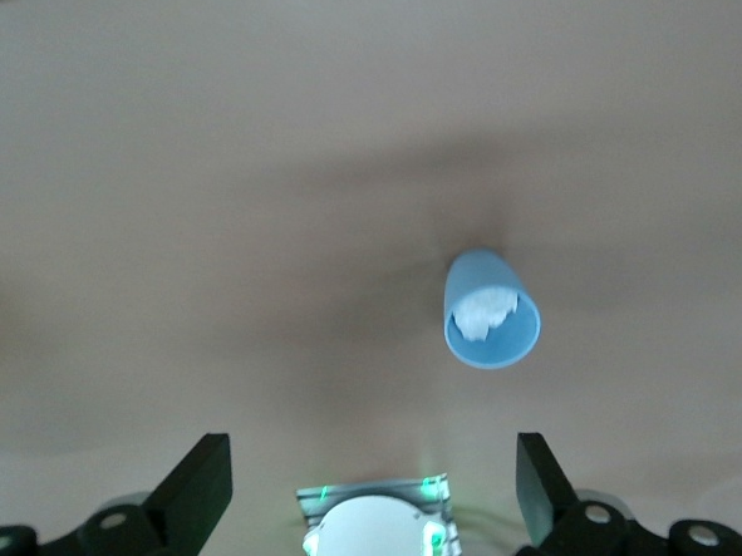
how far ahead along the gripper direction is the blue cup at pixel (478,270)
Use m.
0.272 meters
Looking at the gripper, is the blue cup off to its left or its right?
right
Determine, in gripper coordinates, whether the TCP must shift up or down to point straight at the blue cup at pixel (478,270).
up
